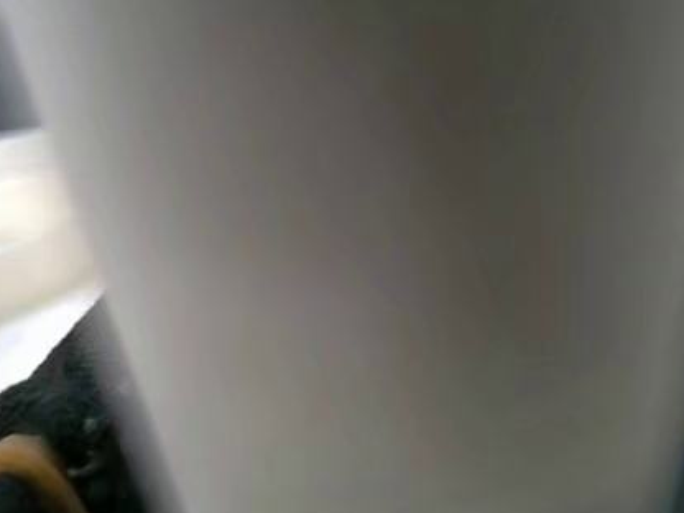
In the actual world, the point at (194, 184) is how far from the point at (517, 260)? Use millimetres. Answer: 26
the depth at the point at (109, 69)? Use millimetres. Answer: 51
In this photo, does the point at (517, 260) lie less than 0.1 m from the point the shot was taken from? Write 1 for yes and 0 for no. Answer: 1
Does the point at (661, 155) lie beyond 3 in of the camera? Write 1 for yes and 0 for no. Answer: 0
